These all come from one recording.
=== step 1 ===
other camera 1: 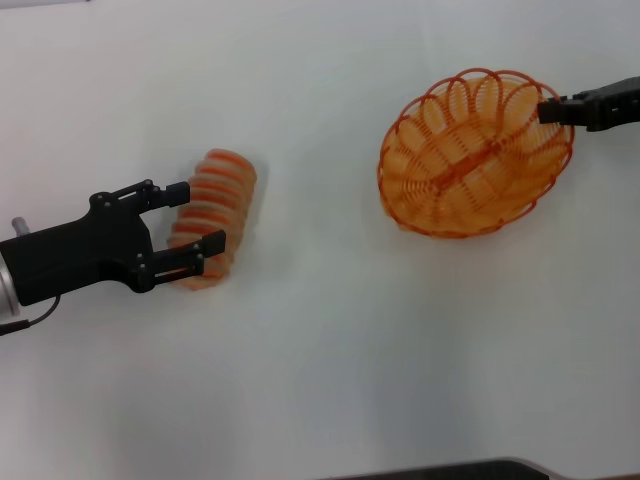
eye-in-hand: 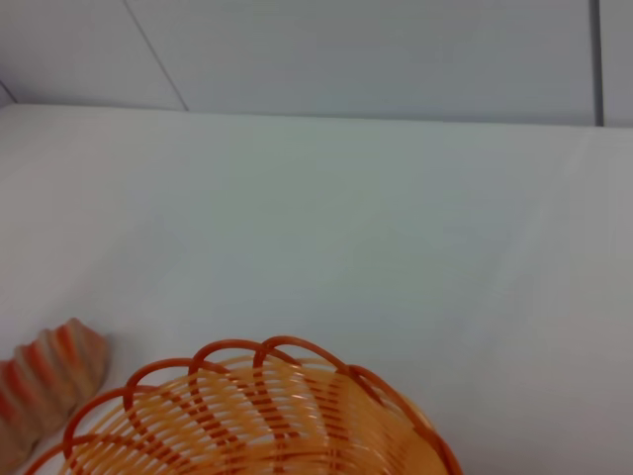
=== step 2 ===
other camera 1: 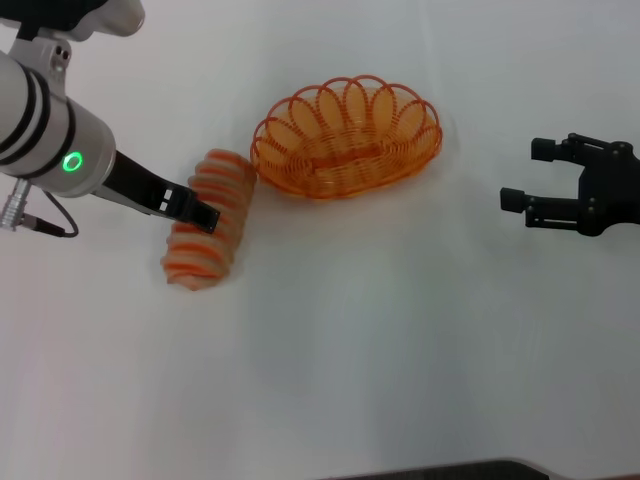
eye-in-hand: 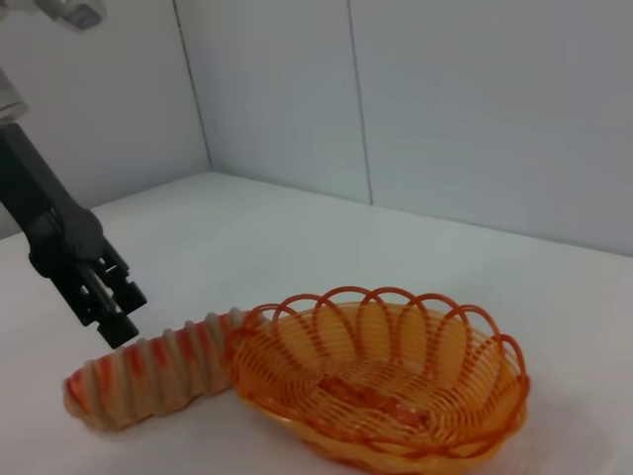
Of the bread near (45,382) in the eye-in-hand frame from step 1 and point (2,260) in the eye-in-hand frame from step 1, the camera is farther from point (2,260) in the eye-in-hand frame from step 1.
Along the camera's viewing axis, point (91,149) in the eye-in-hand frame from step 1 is 0.688 m out.
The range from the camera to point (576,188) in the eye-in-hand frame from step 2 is 0.522 m.
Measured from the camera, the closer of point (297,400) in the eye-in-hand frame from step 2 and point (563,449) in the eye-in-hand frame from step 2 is point (563,449) in the eye-in-hand frame from step 2.
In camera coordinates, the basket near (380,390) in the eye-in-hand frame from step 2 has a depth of 0.374 m.
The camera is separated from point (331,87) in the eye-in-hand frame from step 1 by 0.518 m.
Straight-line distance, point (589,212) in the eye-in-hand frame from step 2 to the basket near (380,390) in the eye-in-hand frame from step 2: 0.271 m.
